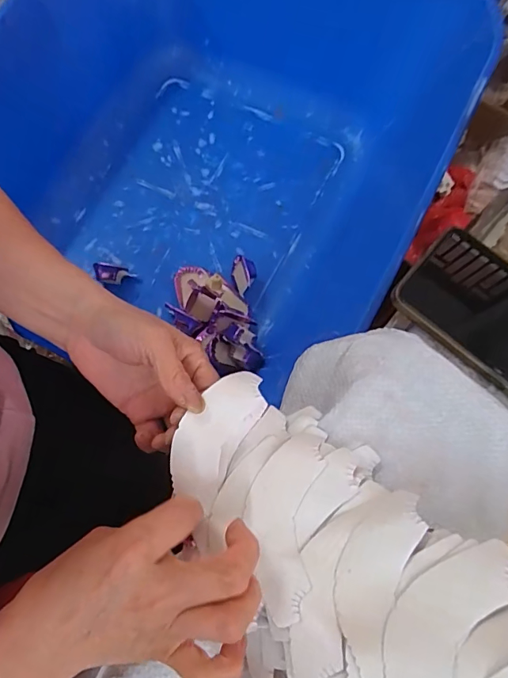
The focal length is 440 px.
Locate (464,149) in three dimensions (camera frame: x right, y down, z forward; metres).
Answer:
(0.417, -0.365, 1.102)

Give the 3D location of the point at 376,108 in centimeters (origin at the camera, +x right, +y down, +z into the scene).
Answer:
(15.2, -29.4, 70.7)

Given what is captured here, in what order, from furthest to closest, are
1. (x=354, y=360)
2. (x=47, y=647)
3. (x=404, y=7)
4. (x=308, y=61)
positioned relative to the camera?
(x=308, y=61) > (x=404, y=7) > (x=354, y=360) > (x=47, y=647)

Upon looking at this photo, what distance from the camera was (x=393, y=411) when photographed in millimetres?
313

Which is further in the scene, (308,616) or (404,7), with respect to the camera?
(404,7)

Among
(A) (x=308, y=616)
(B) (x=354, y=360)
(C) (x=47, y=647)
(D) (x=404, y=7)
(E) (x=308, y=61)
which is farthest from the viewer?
(E) (x=308, y=61)

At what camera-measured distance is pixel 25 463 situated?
34.3 centimetres

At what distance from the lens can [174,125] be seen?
2.364 ft

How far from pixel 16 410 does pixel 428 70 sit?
2.075 ft

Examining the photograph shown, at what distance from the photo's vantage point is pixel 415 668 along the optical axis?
200 millimetres

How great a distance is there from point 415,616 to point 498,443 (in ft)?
0.47

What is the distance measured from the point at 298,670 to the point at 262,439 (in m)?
0.13

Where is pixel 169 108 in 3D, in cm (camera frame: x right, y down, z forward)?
(-13.8, -33.2, 73.5)

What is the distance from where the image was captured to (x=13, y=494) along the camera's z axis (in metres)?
0.33

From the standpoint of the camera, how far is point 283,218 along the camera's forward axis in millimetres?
678

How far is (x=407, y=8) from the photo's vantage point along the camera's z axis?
0.64 m

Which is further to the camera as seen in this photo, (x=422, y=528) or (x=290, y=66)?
(x=290, y=66)

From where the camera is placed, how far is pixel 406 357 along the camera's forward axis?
0.33m

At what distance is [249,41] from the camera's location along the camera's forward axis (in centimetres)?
72.8

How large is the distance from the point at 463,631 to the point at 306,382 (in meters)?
0.18

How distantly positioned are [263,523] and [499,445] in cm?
16.8

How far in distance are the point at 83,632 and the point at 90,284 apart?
0.21 metres

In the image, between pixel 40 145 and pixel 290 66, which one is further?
pixel 290 66
